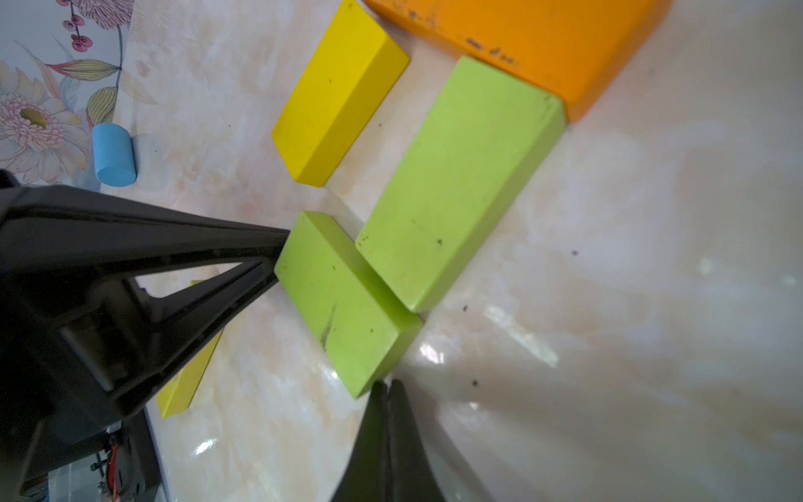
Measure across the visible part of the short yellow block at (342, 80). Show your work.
Actual size ≈ 5.9 cm
Edges: (286, 165), (379, 26)
Size in the image = sqrt((379 - 286)^2 + (165 - 26)^2) = 167 px
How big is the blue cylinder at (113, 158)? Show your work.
Actual size ≈ 6.3 cm
Edges: (108, 123), (117, 186)
Size in the image = sqrt((117 - 108)^2 + (186 - 123)^2) = 64 px
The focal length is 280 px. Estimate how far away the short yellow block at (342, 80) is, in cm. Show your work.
Depth = focal length * actual size / size in the image = 280 * 5.9 / 167 = 9.9 cm
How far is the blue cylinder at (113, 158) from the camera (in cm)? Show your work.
Depth = focal length * actual size / size in the image = 280 * 6.3 / 64 = 27.6 cm
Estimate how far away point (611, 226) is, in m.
0.067
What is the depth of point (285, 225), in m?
0.141
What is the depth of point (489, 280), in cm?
8.3
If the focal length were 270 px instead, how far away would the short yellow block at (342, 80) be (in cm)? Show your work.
Depth = focal length * actual size / size in the image = 270 * 5.9 / 167 = 9.5 cm
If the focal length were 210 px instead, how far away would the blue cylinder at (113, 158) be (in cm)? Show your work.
Depth = focal length * actual size / size in the image = 210 * 6.3 / 64 = 20.7 cm
